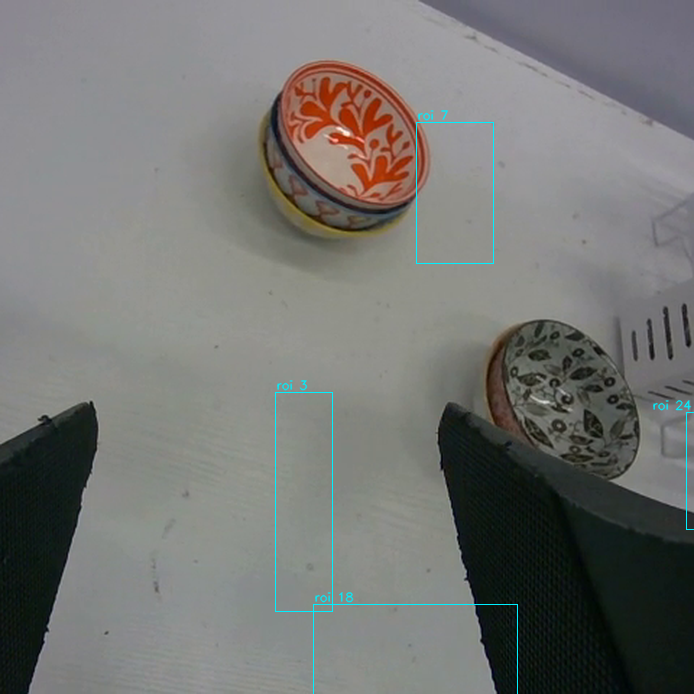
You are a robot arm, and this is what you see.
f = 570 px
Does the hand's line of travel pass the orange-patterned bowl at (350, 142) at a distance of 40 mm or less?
Nope
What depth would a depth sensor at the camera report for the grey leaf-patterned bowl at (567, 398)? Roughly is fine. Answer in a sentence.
The grey leaf-patterned bowl at (567, 398) lies at roughly 432 mm from the camera.
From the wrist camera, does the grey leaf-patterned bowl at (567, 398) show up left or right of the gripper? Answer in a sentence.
For alignment with the grey leaf-patterned bowl at (567, 398), the direction of travel is right.
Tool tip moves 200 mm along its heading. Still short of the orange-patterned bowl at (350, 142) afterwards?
Yep
